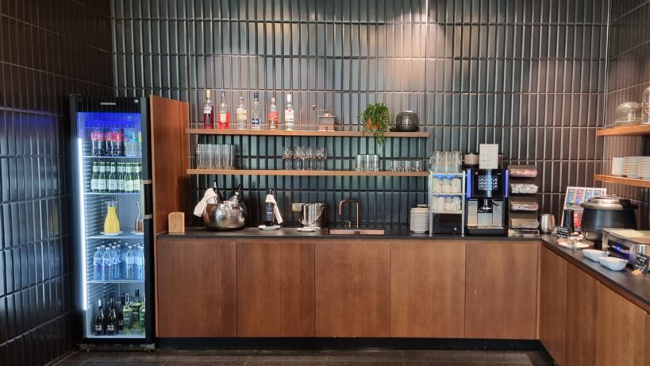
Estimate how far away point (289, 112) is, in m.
4.11
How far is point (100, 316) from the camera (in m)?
3.82
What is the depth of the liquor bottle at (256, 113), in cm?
420.3
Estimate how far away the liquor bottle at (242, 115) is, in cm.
412.9
